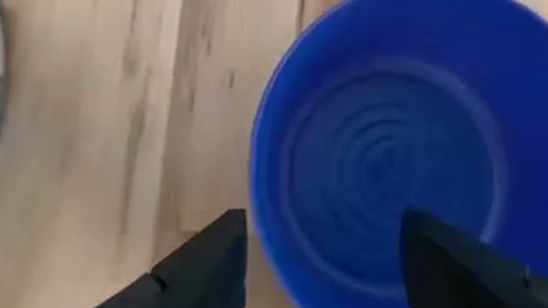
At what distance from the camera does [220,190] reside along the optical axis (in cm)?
17.6

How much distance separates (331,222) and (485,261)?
103 mm

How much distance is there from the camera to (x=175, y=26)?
178mm

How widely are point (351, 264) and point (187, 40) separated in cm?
10.1

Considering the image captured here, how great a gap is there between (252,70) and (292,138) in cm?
2.9

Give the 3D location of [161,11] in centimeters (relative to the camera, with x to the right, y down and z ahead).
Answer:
(-4.1, -5.2, 17.8)

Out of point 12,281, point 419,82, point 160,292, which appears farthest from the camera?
point 419,82

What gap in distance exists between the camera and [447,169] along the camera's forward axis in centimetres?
18.5

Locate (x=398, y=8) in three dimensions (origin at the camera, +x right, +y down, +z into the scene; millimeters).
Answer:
(40, -47, 155)

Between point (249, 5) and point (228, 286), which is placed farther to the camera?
point (249, 5)

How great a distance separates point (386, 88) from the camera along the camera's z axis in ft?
0.60

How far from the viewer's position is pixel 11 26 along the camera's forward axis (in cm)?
16.9

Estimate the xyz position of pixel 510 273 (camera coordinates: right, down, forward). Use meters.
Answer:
(0.035, 0.018, 0.072)

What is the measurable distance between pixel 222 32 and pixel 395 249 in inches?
4.02

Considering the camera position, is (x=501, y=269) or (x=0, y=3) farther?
(x=0, y=3)

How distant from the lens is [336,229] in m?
0.18

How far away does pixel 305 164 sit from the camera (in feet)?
0.59

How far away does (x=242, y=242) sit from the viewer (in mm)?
91

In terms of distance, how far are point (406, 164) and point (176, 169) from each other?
0.08m

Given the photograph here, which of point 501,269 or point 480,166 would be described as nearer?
point 501,269

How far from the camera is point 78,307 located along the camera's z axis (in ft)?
0.54

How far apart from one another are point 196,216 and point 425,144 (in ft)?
0.29

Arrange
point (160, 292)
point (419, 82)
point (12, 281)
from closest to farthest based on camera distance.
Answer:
1. point (160, 292)
2. point (12, 281)
3. point (419, 82)
